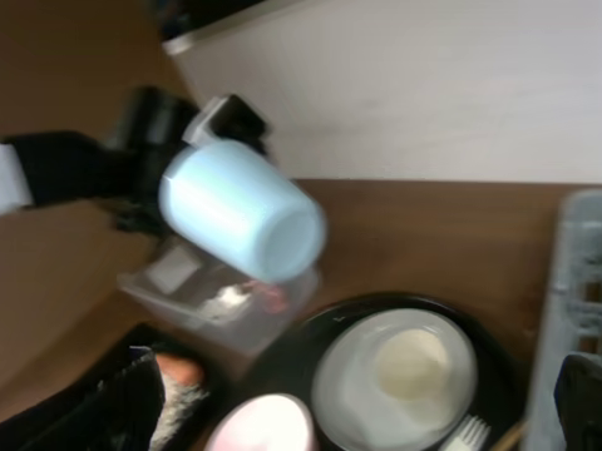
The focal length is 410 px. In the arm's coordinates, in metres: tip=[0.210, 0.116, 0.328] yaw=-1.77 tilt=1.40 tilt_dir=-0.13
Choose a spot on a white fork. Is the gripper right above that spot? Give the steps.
White fork: at (473, 424)
Where the gripper would land: below the picture
Error right in the picture ≈ 0.000 m
Error up in the picture ≈ 0.157 m
Picture right, in the arm's axes = (cos(yaw), sin(yaw)) = (cos(-1.77), sin(-1.77)) = (-0.198, -0.980)
Picture up, in the arm's axes = (-sin(yaw), cos(yaw)) = (0.980, -0.198)
Move = error right · picture right + error up · picture up = 0.000 · (-0.198, -0.980) + 0.157 · (0.980, -0.198) = (0.154, -0.031) m
Target = tip + move = (0.210, 0.116) + (0.154, -0.031) = (0.364, 0.085) m
Length of the move = √(0.154² + (-0.031)²) = 0.157 m
Lined up (within 0.02 m)? 0.157 ≥ 0.02, so no
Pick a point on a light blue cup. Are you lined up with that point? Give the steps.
Light blue cup: at (233, 206)
Where the gripper would land: below the picture
Error right in the picture ≈ -0.089 m
Error up in the picture ≈ 0.152 m
Picture right, in the arm's axes = (cos(yaw), sin(yaw)) = (cos(-1.77), sin(-1.77)) = (-0.198, -0.980)
Picture up, in the arm's axes = (-sin(yaw), cos(yaw)) = (0.980, -0.198)
Move = error right · picture right + error up · picture up = -0.089 · (-0.198, -0.980) + 0.152 · (0.980, -0.198) = (0.167, 0.057) m
Target = tip + move = (0.210, 0.116) + (0.167, 0.057) = (0.377, 0.173) m
Length of the move = √(0.167² + 0.057²) = 0.176 m
Lined up (within 0.02 m)? 0.176 ≥ 0.02, so no
